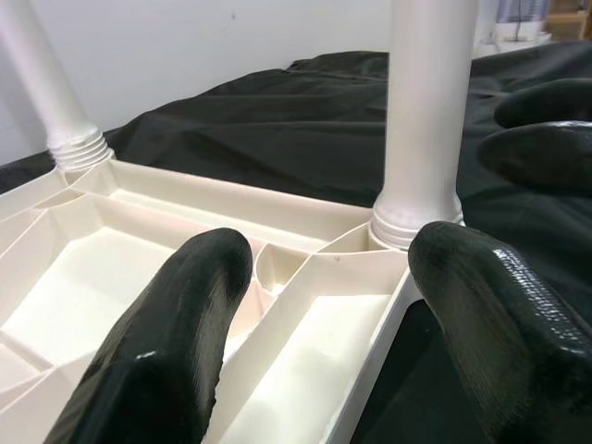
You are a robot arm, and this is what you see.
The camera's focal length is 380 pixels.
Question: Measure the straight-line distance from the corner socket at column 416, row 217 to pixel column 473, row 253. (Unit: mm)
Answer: Approximately 136 millimeters.

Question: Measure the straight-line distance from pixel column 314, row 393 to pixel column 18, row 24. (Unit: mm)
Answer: Approximately 376 millimeters.

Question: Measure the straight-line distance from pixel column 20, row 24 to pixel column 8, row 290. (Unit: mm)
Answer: Approximately 229 millimeters.

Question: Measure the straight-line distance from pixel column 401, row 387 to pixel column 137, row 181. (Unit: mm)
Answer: Approximately 285 millimeters.

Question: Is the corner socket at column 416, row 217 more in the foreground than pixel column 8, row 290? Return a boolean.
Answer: True

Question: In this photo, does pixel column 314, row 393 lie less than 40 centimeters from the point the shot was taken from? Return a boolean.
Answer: True

